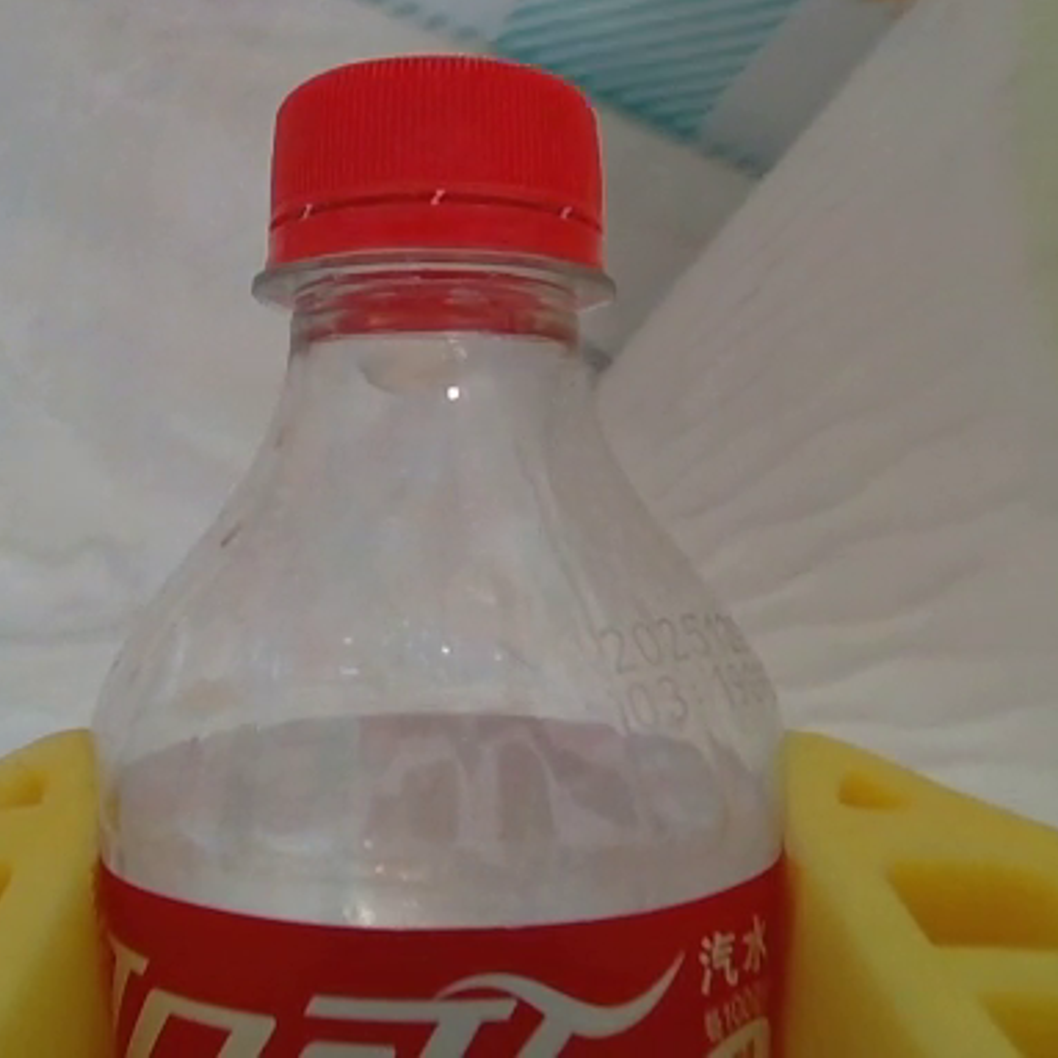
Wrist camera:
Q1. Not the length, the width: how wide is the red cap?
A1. 1.5 cm

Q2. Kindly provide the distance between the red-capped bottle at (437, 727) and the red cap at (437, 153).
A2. 4.2 cm

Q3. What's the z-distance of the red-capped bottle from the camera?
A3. 6.7 cm

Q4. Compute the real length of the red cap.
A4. 2.7 cm

